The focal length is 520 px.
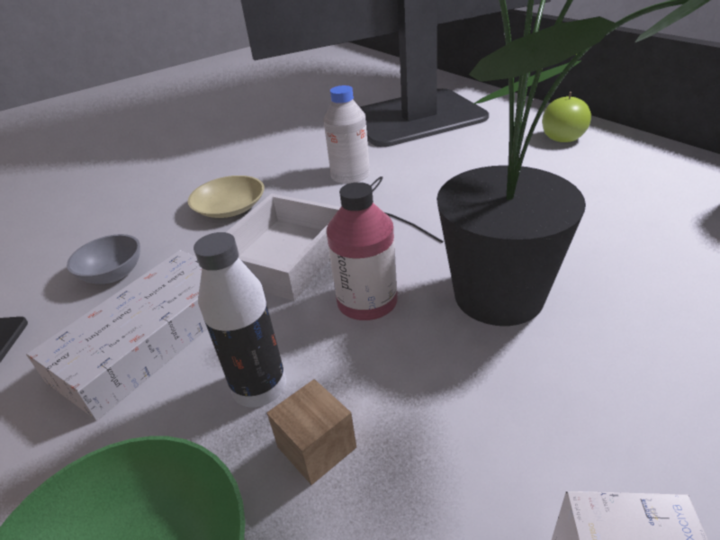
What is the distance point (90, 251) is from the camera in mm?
634

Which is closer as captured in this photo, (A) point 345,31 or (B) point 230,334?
(B) point 230,334

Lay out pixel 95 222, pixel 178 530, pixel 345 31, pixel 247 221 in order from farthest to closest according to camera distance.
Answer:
pixel 345 31 → pixel 95 222 → pixel 247 221 → pixel 178 530

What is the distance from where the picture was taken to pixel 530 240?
41.8cm

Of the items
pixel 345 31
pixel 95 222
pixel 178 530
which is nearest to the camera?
pixel 178 530

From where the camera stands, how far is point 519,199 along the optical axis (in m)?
0.464

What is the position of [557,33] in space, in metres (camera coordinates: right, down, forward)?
(0.123, -0.147, 0.324)

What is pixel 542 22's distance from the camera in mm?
872

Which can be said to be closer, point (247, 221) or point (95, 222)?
point (247, 221)

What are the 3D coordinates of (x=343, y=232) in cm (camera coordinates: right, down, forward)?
(-1.5, -3.4, 47.3)

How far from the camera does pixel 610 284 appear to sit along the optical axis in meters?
0.536

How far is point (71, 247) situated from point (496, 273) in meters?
0.552

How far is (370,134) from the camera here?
0.861 m

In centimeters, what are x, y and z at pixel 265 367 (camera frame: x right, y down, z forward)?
(-7.9, 8.1, 43.0)

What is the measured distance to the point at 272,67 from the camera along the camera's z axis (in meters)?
1.237

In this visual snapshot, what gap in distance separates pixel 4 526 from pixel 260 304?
0.717 ft

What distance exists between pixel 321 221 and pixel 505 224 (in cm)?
27.5

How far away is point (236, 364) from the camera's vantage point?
0.418m

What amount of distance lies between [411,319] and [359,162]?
0.303 metres

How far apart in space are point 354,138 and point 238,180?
18.1 cm

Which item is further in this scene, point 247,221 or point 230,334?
point 247,221

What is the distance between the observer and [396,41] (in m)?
1.201

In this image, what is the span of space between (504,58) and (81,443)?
44.9 cm
